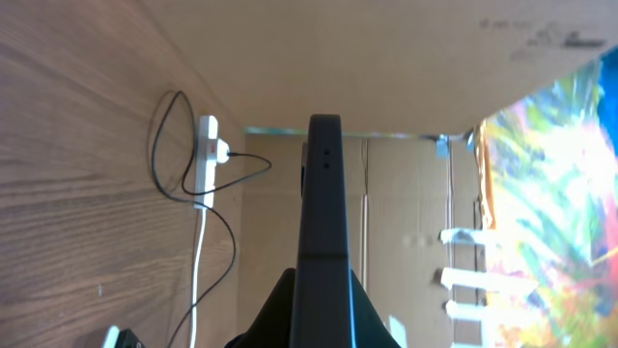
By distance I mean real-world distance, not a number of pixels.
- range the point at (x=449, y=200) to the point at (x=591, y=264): 552 mm.
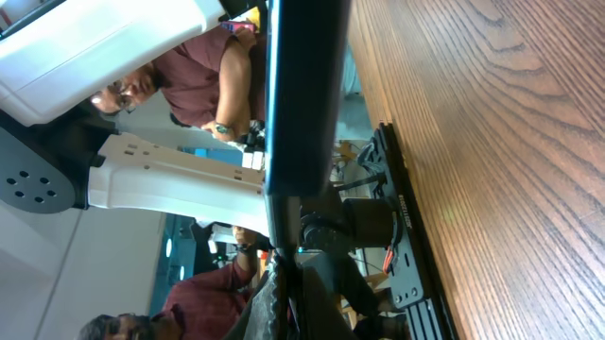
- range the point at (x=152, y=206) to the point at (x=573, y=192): 338 mm.
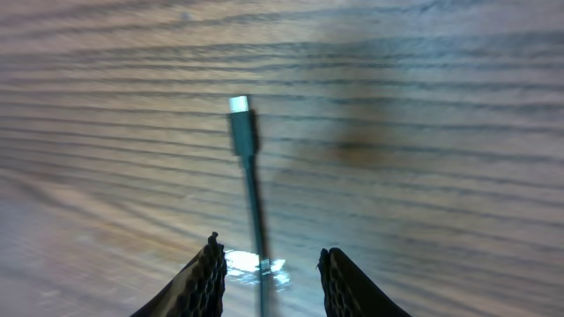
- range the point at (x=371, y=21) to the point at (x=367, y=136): 47 mm.
